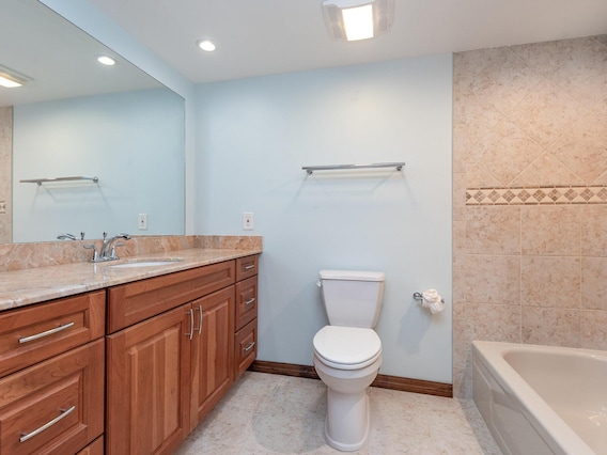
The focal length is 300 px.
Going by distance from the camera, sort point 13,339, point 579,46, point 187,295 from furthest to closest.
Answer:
point 579,46
point 187,295
point 13,339

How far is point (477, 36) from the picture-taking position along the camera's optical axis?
1725 millimetres

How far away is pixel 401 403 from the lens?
1.79m

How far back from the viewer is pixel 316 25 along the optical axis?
5.32ft

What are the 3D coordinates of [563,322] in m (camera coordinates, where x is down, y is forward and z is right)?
(0.55, 1.76, 1.51)

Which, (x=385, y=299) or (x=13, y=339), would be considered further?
(x=385, y=299)

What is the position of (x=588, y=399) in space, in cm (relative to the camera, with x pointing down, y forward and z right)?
(91, 161, 151)

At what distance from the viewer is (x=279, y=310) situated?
2118 mm

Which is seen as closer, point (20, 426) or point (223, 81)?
point (20, 426)

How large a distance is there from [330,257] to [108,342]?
1365 mm

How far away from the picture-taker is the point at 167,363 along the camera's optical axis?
3.92 ft

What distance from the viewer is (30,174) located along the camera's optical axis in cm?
129

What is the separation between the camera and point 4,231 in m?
1.20

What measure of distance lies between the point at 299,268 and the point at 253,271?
317 mm

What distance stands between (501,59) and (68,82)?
2404 millimetres

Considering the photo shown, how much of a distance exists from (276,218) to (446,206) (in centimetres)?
111

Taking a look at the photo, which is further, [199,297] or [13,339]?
[199,297]

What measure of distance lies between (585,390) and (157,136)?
2.96 meters

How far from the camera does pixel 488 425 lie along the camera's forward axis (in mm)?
1576

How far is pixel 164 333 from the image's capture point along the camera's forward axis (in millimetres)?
1185

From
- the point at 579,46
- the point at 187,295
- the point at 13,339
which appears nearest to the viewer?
the point at 13,339

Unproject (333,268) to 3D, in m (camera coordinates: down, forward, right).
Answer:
(0.28, 2.02, 0.20)

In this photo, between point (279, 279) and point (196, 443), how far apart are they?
102 centimetres
